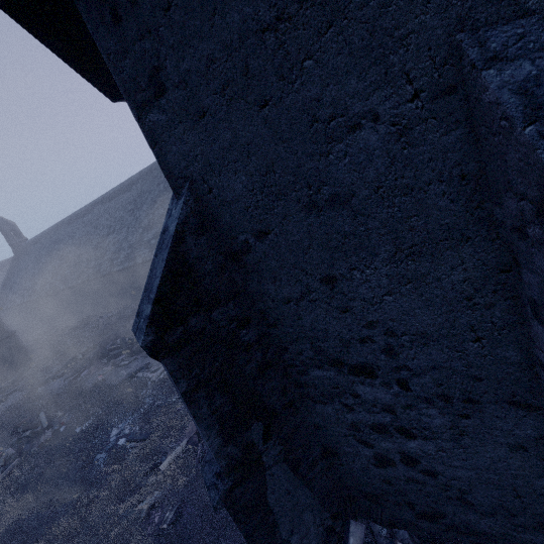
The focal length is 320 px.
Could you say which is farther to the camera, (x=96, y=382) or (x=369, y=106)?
(x=96, y=382)

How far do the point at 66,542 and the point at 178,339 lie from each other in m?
6.37

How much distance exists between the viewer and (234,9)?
216 cm

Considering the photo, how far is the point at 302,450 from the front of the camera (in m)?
3.78

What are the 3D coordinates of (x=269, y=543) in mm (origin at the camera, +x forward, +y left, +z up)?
(3603, 16, -3048)

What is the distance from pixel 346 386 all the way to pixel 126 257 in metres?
23.6

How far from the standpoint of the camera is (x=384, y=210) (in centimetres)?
230

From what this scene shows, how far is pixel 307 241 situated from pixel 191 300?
1202 mm

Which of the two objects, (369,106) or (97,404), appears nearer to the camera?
(369,106)

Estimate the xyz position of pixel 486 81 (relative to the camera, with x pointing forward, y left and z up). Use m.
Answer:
(1.53, -1.04, 0.92)

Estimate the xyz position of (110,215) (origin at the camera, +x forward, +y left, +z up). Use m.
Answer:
(28.86, 14.11, 4.95)

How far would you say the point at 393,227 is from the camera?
2320 millimetres

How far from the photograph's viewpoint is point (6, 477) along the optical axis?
8.97 meters

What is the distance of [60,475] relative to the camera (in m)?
8.82

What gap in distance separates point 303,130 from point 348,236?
2.79 ft

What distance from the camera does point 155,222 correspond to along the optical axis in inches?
899

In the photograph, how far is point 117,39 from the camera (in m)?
2.70

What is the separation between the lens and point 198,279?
10.0ft

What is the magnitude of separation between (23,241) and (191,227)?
52.4 meters

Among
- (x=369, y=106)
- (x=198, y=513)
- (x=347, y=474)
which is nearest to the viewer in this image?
(x=369, y=106)

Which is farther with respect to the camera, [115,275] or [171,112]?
[115,275]

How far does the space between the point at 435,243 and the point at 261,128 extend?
1.52 meters

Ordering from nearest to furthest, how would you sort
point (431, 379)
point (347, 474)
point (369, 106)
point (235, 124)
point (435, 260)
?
point (369, 106)
point (435, 260)
point (235, 124)
point (431, 379)
point (347, 474)
